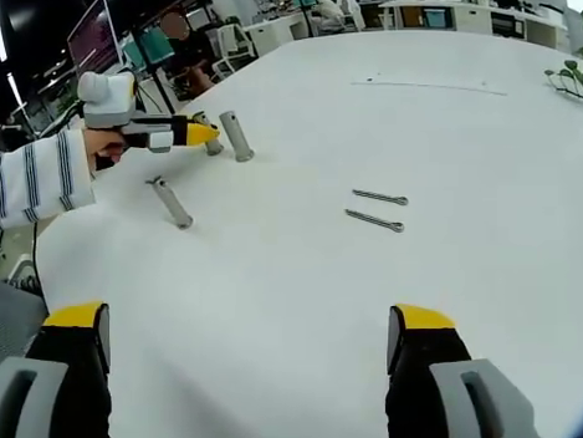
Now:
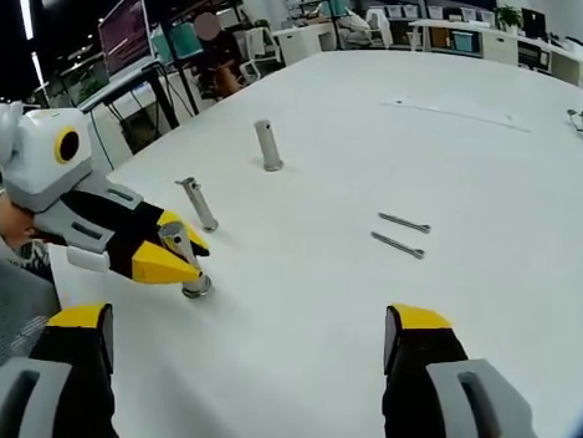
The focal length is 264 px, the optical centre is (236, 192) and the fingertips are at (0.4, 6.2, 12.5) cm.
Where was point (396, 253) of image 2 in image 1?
[373, 229]
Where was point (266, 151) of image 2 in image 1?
[235, 142]
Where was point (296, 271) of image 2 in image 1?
[273, 258]
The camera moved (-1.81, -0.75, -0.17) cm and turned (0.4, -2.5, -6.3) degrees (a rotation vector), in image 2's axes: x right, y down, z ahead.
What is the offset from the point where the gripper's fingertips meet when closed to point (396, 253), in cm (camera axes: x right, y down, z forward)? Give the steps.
Match in image 1: (373, 229)
Lens distortion: too large to triangulate
Depth ≈ 18.1 cm
Right of the camera ≈ 12.9 cm
Down from the camera ≈ 5.0 cm
From the fingertips = (right, down, depth) − fingertips = (12.9, 5.0, 18.1) − (0.4, 6.2, 12.5) = (12.5, -1.2, 5.6) cm
Between the fingers? no
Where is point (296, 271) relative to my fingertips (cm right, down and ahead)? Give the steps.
Match in image 1: (273, 258)
Lens distortion: too large to triangulate
Depth ≈ 20.5 cm
Right of the camera ≈ 4.9 cm
Down from the camera ≈ 6.5 cm
From the fingertips = (right, down, depth) − fingertips = (4.9, 6.5, 20.5) − (0.4, 6.2, 12.5) = (4.5, 0.3, 8.0) cm
Between the fingers? no
